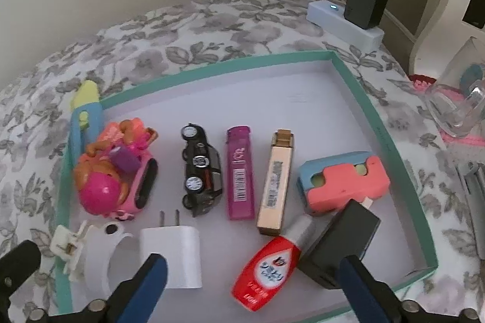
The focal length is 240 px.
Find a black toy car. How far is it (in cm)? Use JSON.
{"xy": [200, 175], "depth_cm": 16.3}
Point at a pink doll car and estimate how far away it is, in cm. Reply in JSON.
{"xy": [115, 171], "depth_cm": 16.4}
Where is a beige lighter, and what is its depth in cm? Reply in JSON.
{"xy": [277, 184], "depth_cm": 16.7}
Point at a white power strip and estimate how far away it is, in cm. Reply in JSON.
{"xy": [344, 21], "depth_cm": 24.9}
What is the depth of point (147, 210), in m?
0.187
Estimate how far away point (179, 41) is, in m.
0.285
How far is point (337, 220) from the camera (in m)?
0.138
